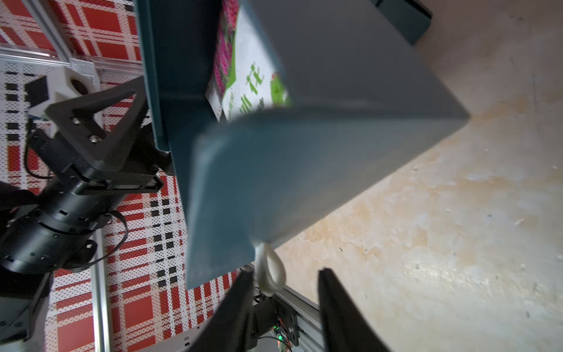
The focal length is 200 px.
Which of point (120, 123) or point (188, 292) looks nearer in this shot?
point (120, 123)

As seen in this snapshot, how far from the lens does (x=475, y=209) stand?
167 millimetres

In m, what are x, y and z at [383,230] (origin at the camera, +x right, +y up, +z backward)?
(0.123, -0.064, -0.240)

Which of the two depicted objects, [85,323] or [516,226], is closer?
[516,226]

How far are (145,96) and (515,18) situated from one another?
298 mm

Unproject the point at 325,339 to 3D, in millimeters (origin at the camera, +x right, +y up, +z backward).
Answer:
(17, -63, -80)

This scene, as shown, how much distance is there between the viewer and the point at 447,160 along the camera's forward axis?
181 millimetres

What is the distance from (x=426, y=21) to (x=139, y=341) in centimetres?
95.2

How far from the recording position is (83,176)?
0.539 ft

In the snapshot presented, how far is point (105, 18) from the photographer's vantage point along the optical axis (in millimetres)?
540

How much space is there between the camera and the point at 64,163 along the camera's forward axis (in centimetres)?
16.1

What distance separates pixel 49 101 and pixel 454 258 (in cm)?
42.2

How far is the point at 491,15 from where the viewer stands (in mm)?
150

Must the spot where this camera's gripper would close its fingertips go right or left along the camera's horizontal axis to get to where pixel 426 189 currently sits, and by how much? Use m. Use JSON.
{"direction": "right", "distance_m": 0.144}

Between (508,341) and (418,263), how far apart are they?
2.86 inches

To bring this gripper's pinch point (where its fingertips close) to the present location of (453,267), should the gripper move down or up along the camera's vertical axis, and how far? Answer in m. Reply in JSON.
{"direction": "down", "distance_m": 0.031}

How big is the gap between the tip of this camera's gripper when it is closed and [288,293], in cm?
40.9

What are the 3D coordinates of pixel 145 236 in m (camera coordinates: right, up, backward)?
(-0.463, -0.197, -0.663)

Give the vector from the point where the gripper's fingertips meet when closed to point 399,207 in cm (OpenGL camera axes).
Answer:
(13.1, 1.5, -12.6)

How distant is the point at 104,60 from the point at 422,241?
0.962 m

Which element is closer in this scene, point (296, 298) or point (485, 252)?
point (485, 252)

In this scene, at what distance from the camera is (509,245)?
0.499 ft

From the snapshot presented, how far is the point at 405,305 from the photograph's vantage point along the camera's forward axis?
8.88 inches

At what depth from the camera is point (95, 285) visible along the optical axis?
22.16 inches

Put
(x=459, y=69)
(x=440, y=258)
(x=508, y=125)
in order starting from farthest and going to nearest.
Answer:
(x=440, y=258) → (x=459, y=69) → (x=508, y=125)

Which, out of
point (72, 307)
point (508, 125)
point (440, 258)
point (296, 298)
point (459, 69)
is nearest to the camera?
point (508, 125)
